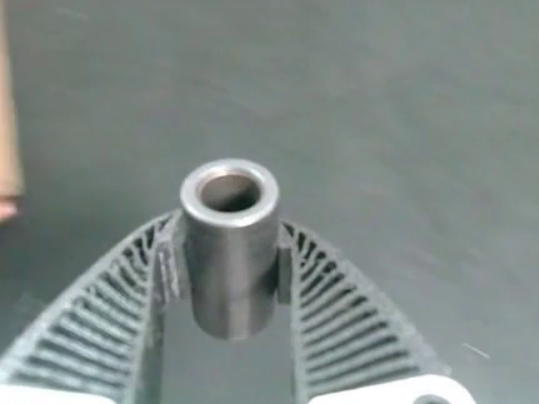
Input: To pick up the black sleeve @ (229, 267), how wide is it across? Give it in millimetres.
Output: 19 millimetres
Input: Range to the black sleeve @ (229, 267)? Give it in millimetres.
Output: 114 millimetres
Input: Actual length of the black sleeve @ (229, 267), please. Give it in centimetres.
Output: 4.2 centimetres
